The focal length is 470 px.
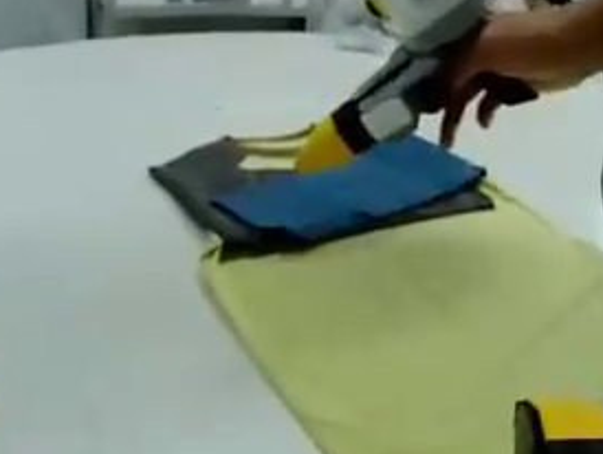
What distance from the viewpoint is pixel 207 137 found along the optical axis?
0.522 metres

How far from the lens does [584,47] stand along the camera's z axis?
27.6 centimetres

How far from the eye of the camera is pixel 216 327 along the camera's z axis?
275 millimetres

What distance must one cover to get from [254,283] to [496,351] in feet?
0.556

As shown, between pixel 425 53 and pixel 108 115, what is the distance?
420 millimetres

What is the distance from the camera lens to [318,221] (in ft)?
1.260

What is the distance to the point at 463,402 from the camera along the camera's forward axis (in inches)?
9.66

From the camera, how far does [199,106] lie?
612mm

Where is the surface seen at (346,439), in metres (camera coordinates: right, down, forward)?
(0.024, 0.107, 0.218)

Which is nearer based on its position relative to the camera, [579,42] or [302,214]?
[579,42]

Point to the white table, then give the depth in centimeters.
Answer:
[31, 287], 27.3 centimeters

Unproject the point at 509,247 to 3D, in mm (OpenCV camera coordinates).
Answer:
(190, 21, 397)

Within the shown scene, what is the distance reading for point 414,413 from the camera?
23.7 cm

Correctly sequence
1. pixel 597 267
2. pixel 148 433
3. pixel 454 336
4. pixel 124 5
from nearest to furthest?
pixel 148 433 < pixel 454 336 < pixel 597 267 < pixel 124 5

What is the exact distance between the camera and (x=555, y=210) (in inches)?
18.97

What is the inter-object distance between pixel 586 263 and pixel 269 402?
1.103 ft

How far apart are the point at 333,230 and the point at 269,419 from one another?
186 millimetres

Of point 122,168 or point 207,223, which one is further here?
point 122,168

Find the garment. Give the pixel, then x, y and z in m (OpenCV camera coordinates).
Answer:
[329, 192], at (0.026, -0.031, 0.432)

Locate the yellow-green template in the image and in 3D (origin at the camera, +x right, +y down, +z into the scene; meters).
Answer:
(428,331), at (0.083, 0.068, 0.293)
